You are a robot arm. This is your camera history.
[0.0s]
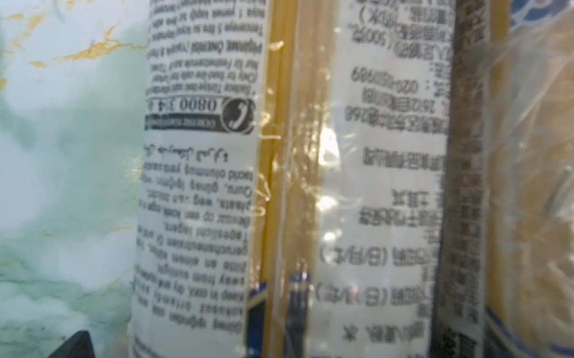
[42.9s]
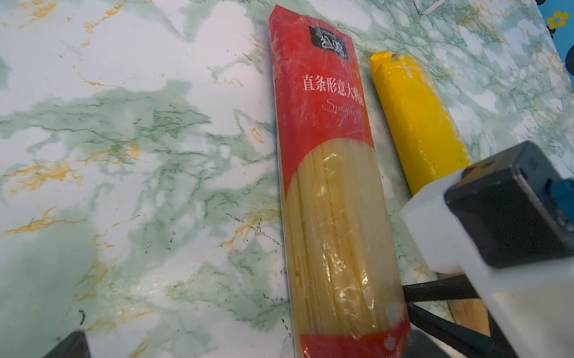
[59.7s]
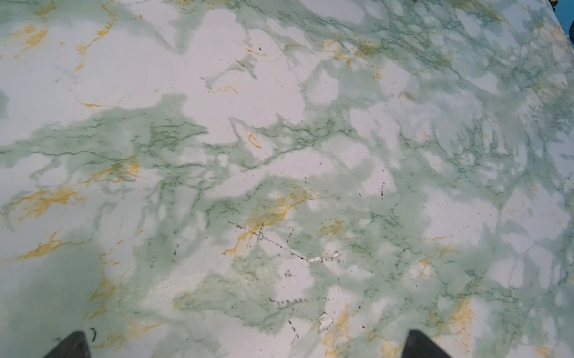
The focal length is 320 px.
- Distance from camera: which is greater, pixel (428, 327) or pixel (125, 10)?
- pixel (428, 327)
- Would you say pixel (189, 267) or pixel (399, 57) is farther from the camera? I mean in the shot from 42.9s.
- pixel (399, 57)
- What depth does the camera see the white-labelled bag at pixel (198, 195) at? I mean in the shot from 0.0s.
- 6.7 centimeters
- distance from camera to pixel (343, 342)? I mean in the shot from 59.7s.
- 21.6 centimeters
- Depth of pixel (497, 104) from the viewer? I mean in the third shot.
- 41.7 centimeters
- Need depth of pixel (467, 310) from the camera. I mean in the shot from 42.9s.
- 27.2 centimeters
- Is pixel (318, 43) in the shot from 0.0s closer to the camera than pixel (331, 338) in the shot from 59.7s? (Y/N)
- Y
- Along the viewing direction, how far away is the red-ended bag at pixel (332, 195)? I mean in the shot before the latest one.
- 19.6 centimeters
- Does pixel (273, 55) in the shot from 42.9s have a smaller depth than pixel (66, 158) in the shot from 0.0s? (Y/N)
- N
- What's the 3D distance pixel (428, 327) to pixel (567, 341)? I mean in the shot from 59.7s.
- 17.9 centimeters
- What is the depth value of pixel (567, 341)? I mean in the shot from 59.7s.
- 34.1 centimeters
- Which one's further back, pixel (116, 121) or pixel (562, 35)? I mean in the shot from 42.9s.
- pixel (562, 35)
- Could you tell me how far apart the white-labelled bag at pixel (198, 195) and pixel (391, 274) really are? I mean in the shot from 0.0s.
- 4.4 centimeters
